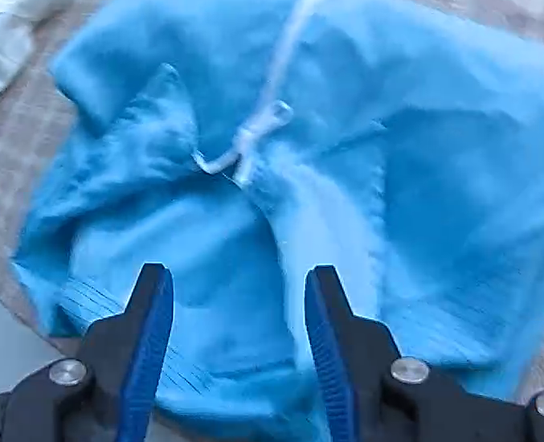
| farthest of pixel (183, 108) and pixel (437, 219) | Pixel (183, 108). |
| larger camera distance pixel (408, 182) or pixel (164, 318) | Pixel (408, 182). |
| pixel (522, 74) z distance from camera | 0.187 metres. |
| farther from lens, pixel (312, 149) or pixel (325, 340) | Pixel (312, 149). |
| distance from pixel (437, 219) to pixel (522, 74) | 0.073 metres. |
